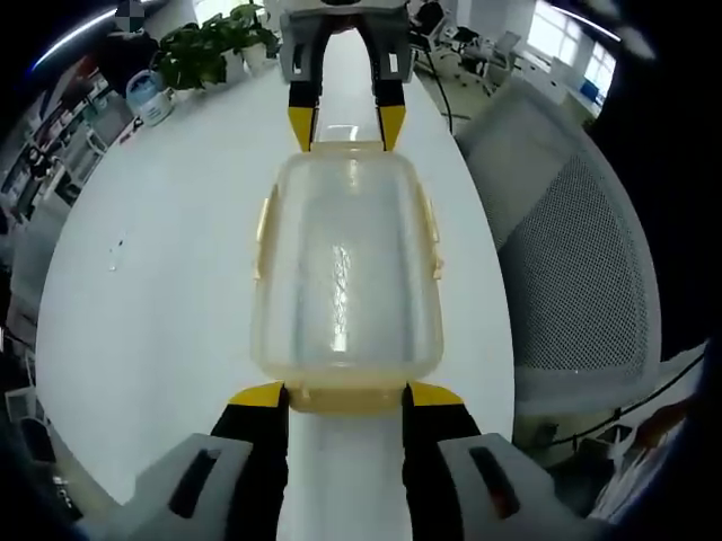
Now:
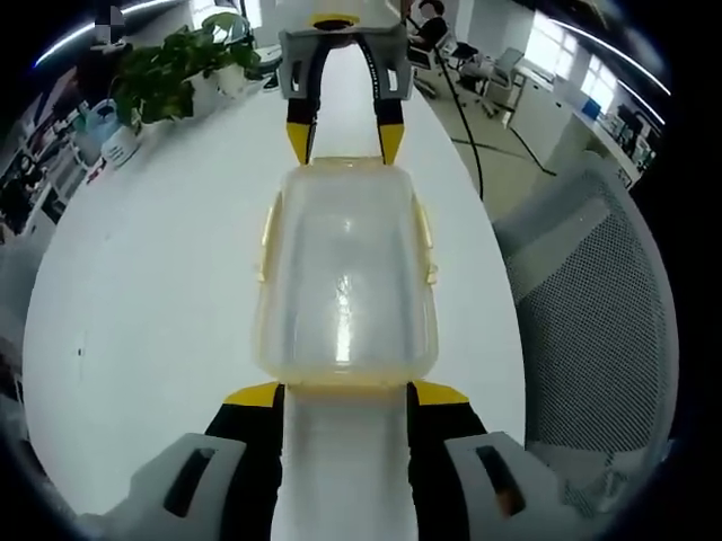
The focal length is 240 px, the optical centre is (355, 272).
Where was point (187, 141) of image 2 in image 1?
[222, 99]
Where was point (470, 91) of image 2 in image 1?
[471, 73]
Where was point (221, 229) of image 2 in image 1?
[261, 137]
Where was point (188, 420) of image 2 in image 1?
[221, 244]
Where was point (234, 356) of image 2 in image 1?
[268, 194]
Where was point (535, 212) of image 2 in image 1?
[480, 119]
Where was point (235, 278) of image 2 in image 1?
[272, 157]
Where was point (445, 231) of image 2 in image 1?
[415, 133]
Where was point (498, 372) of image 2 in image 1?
[459, 207]
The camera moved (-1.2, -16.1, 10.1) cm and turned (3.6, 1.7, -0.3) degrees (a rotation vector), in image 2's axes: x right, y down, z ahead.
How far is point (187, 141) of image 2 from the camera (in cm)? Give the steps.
Match in image 1: (222, 99)
Lens distortion: too large to triangulate
Depth ≈ 36.0 cm
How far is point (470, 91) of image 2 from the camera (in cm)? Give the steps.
Match in image 1: (471, 73)
Lens distortion: too large to triangulate
Depth ≈ 225.0 cm
